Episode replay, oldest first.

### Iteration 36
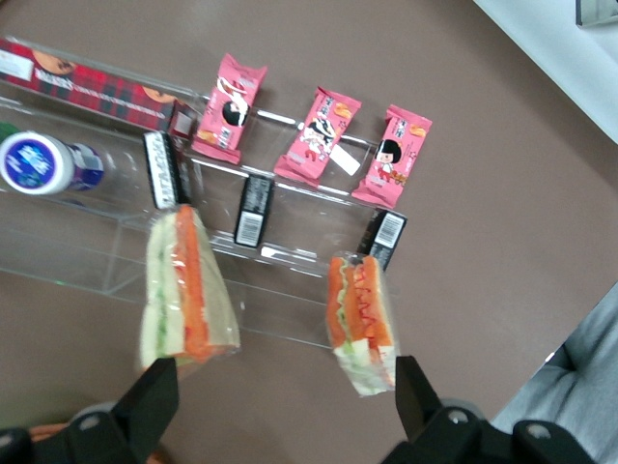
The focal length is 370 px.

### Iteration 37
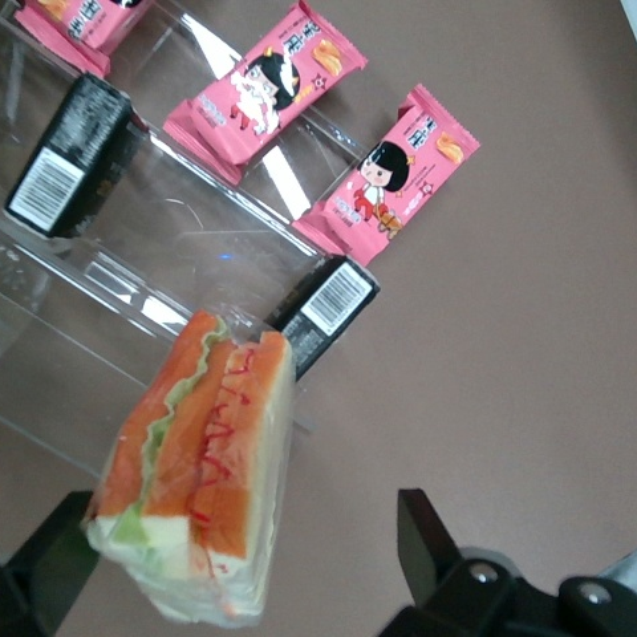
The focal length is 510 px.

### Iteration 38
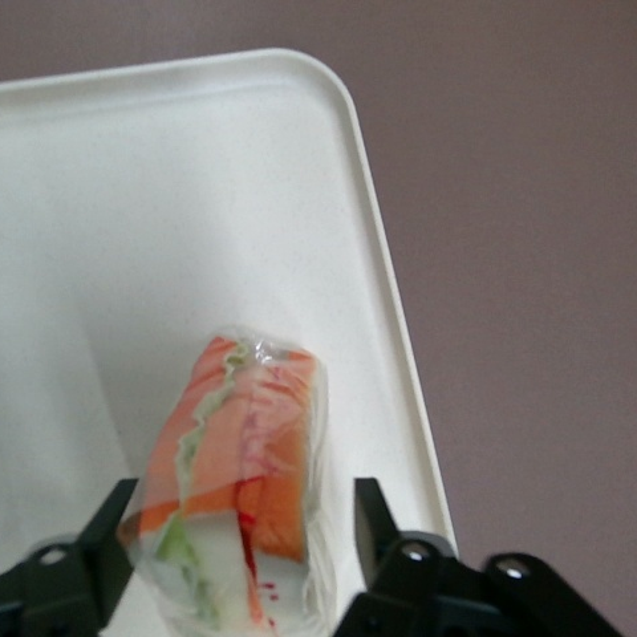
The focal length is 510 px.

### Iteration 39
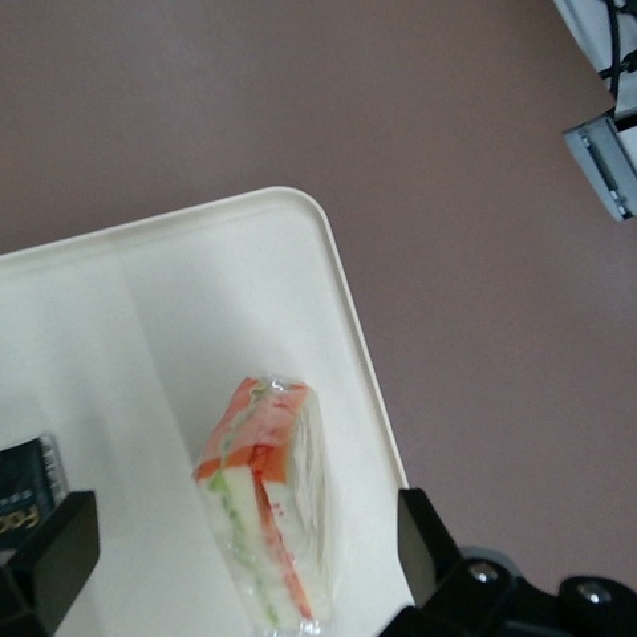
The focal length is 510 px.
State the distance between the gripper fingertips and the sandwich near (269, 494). 68 mm
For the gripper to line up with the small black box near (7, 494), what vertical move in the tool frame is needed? Down: 64 mm
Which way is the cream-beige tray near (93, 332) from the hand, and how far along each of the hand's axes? Left: 117 mm, up: 21 mm and forward: 185 mm
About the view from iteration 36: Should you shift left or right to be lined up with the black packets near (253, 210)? Left
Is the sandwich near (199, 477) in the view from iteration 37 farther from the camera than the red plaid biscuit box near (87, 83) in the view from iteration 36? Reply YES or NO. NO
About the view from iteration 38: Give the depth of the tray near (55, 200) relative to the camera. 217 mm
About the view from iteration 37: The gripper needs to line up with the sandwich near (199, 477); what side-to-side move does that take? Left: 16 mm
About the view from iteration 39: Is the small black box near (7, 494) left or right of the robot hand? Left
